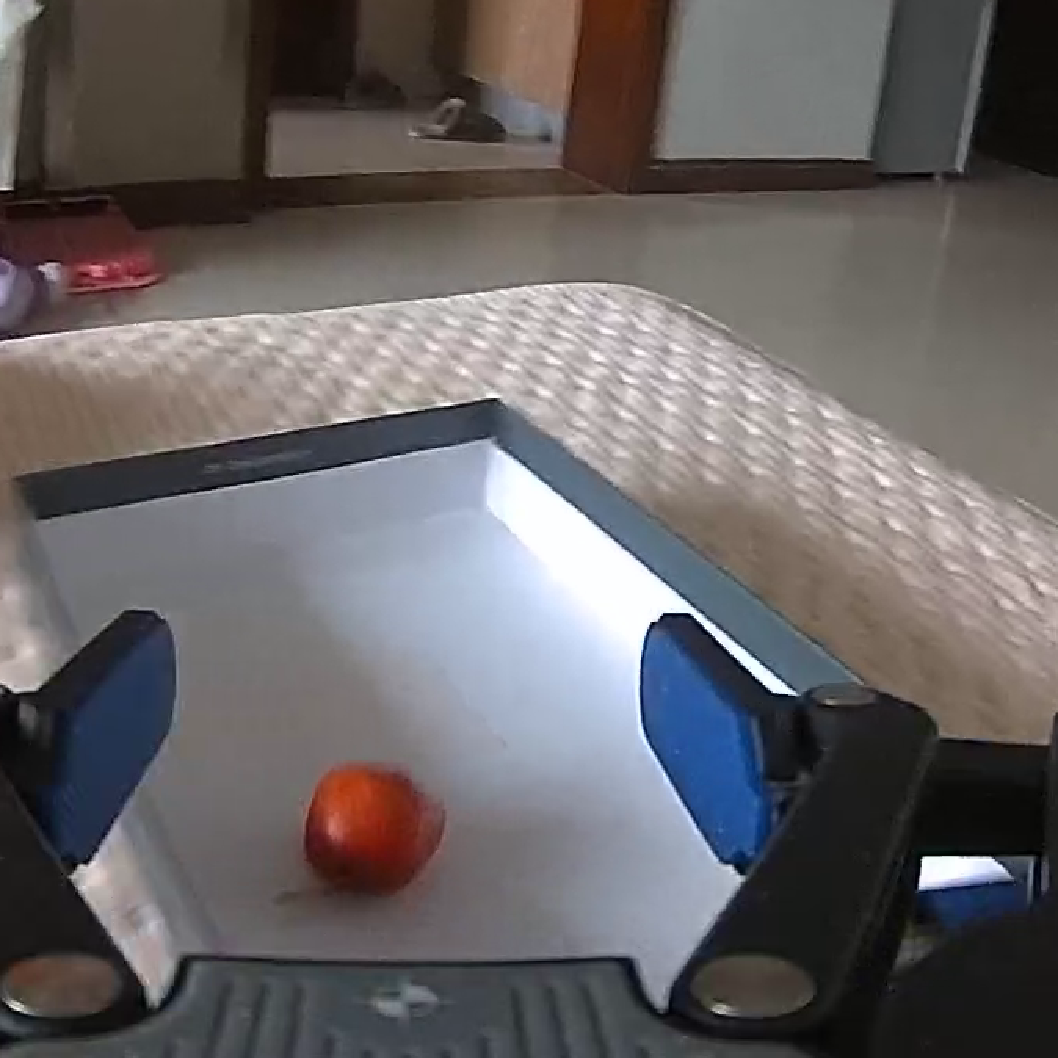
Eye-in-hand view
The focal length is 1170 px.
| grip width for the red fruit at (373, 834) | 0.030 m. |
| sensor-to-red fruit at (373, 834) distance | 0.240 m. |
